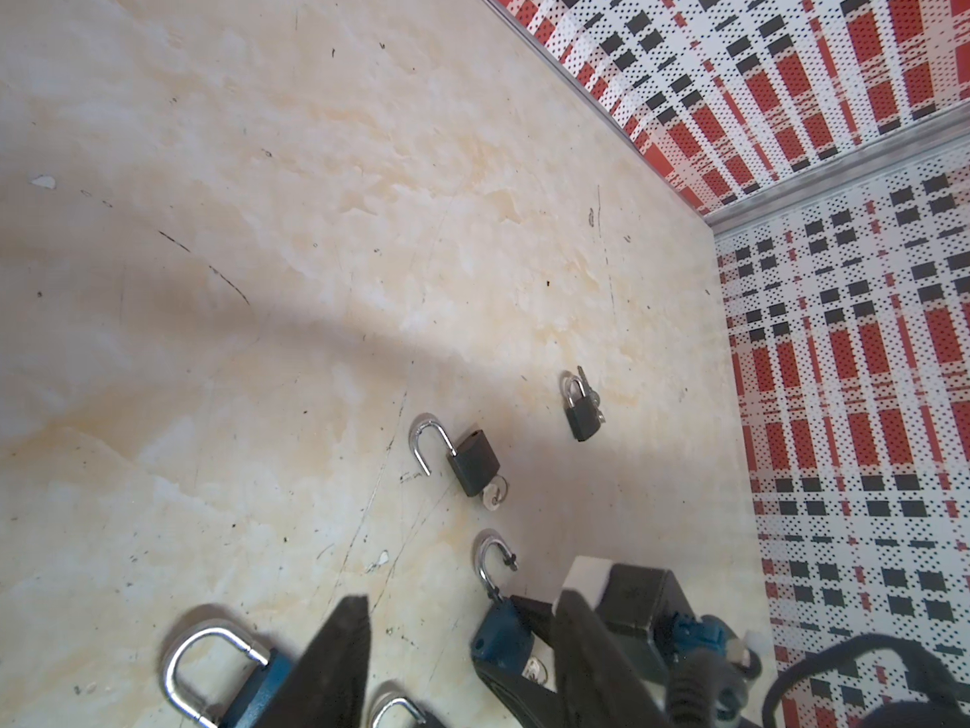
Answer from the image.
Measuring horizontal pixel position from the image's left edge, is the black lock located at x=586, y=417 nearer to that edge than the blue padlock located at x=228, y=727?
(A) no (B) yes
A
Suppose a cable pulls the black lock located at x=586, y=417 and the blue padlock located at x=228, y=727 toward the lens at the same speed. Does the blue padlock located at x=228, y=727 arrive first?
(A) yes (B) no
A
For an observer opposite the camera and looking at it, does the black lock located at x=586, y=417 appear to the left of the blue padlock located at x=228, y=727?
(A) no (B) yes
B
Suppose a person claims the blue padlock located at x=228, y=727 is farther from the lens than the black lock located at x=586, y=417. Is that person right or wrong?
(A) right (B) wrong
B
